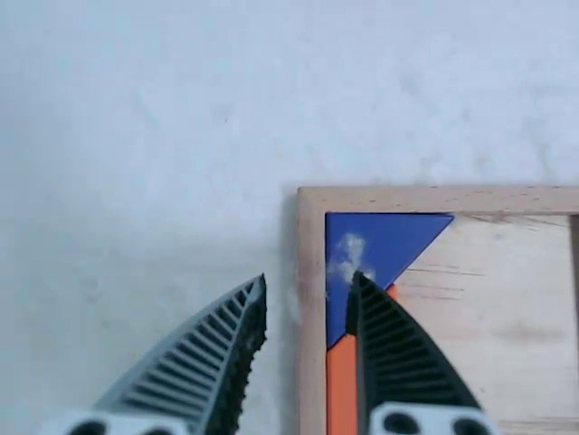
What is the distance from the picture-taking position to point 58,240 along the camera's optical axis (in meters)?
0.140

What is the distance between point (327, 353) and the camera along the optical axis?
0.134 meters

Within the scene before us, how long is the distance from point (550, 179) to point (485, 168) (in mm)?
24

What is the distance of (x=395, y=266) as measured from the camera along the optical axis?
0.134 m

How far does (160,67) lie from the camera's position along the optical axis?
5.74 inches

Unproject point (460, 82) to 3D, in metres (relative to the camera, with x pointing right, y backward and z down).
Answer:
(0.065, -0.149, -0.047)

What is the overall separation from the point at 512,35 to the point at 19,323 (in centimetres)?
20.0

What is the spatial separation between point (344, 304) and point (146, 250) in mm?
69

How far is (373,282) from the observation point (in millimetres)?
121

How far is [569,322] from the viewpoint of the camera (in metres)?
0.143

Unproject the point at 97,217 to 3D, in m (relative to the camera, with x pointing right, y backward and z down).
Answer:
(-0.062, -0.141, 0.002)

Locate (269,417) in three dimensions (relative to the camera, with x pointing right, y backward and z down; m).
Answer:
(-0.004, -0.138, 0.068)

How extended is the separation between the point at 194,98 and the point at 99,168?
41mm

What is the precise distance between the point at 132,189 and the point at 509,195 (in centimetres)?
13.0

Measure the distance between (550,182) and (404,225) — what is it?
5.9 centimetres

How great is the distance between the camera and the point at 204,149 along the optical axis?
144 millimetres

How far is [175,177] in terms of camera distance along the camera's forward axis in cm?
14.3

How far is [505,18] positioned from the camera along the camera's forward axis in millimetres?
152
